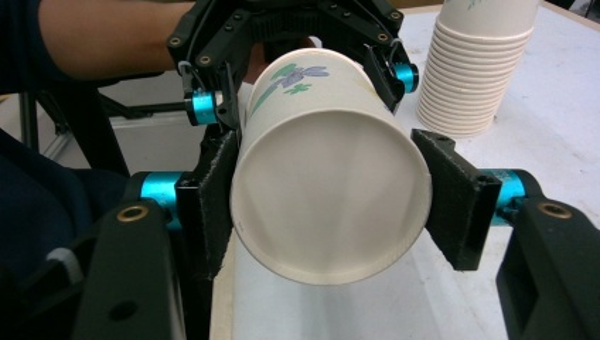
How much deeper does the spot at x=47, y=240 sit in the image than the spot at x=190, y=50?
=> 3.3 inches
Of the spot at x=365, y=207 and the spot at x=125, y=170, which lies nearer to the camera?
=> The spot at x=365, y=207
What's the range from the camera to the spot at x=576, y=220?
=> 2.4 inches
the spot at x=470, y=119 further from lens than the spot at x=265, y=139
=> Yep
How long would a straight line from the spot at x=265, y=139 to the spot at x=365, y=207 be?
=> 1.3 inches
